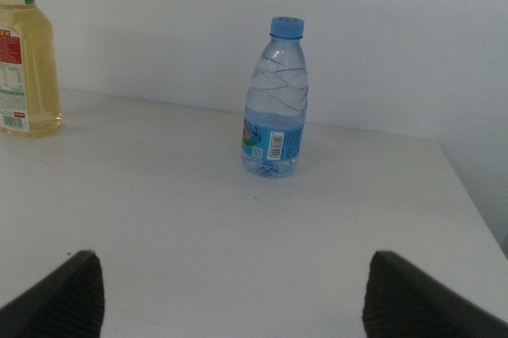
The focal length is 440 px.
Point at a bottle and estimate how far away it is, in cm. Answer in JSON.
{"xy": [276, 103], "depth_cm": 45.3}
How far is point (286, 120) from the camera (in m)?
0.46
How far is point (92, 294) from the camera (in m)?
0.11
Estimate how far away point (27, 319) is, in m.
0.08
